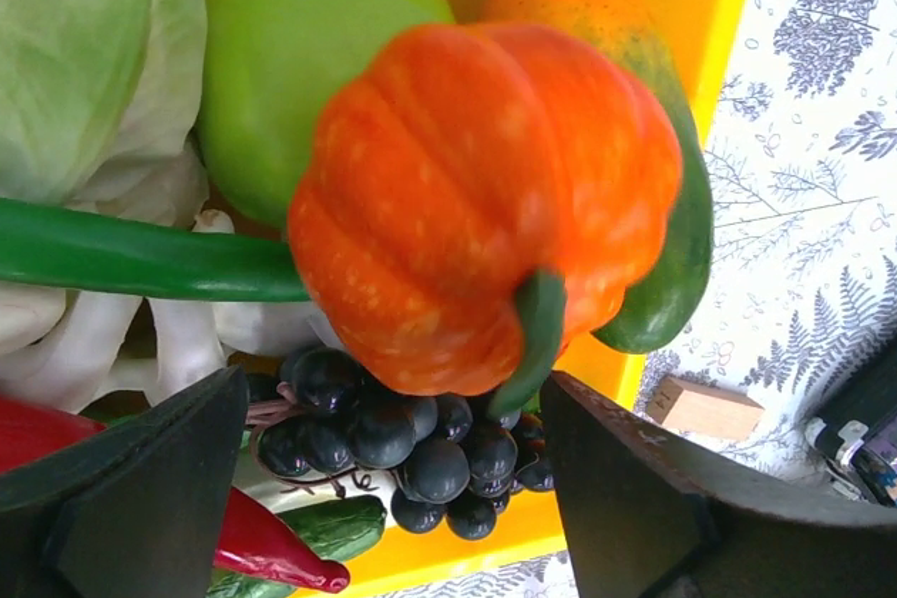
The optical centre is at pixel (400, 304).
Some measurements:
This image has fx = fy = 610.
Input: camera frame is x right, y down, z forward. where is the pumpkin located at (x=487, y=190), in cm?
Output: (1.4, -1.9, 9.9)
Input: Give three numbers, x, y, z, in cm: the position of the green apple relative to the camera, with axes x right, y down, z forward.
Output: (-2.1, -6.5, 13.5)
